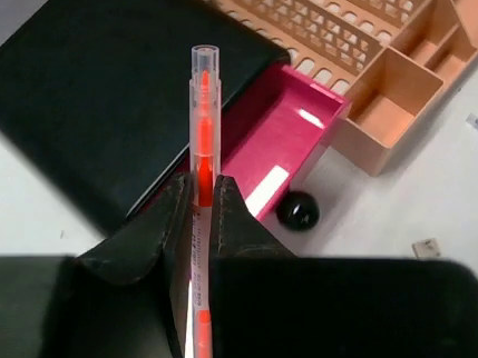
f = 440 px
the round black knob distance from viewpoint ... 290 mm
camera-to-marker at (203, 166) distance ... 134 mm
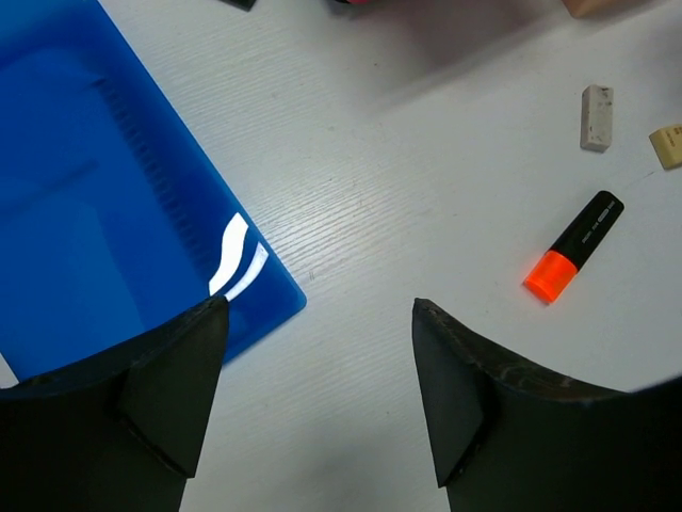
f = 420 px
the marker at (562, 261) distance from viewpoint ... 316 mm
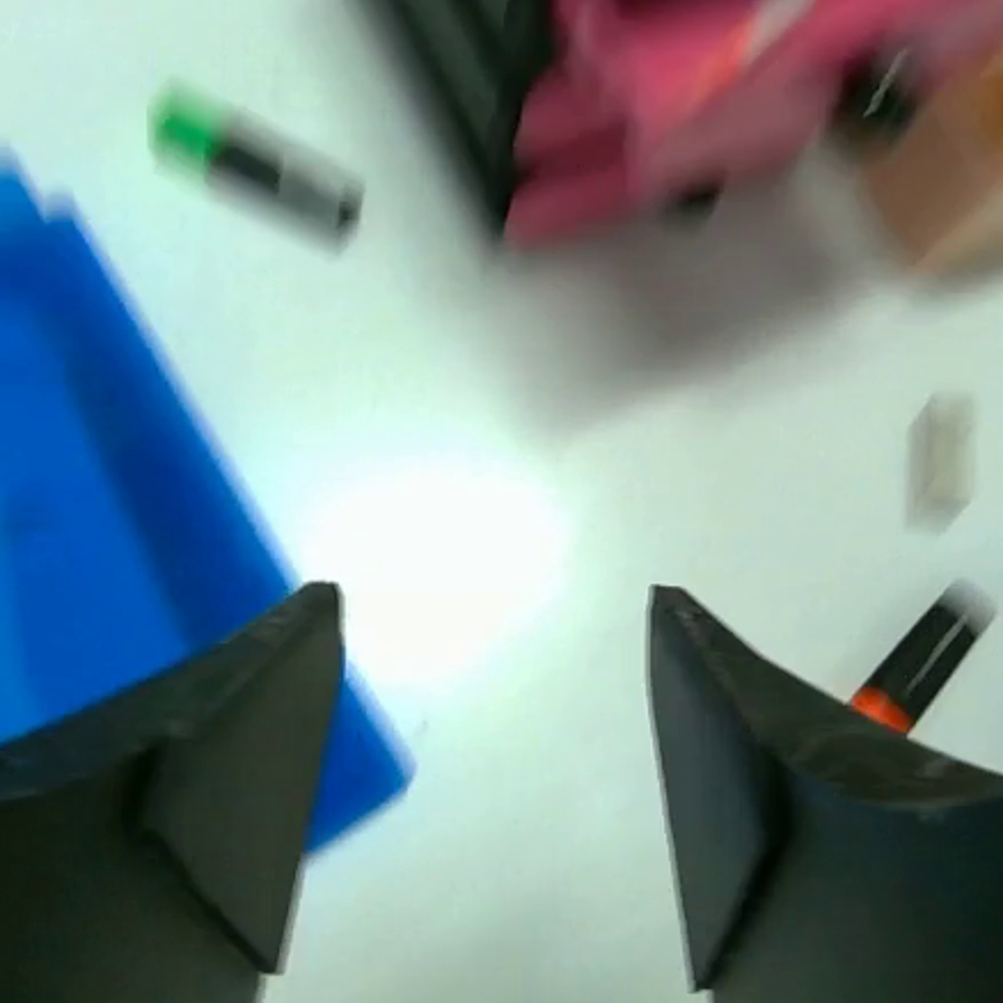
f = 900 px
the marker at (198, 133) distance from viewpoint ... 429 mm
